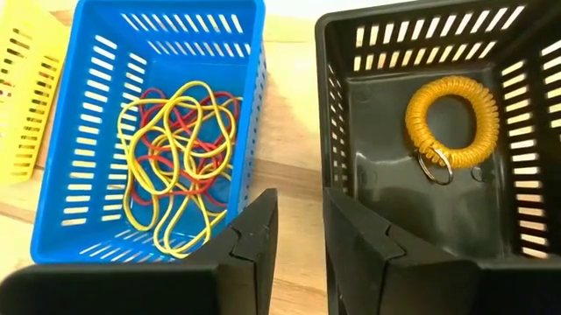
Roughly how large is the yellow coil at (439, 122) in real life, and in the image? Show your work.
Actual size ≈ 4.8 cm
Edge pixels: (406, 122), (498, 122)
Size in the image = 498 − 406 = 92 px
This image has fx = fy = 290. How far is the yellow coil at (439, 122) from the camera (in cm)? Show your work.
Distance from the camera = focal length × actual size ÷ size in the image = 290 × 4.8 ÷ 92 = 15.1 cm
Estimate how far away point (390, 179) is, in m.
0.170
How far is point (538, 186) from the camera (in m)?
0.138
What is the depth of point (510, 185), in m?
0.154
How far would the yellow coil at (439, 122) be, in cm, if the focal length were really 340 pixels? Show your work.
Distance from the camera = focal length × actual size ÷ size in the image = 340 × 4.8 ÷ 92 = 17.7 cm
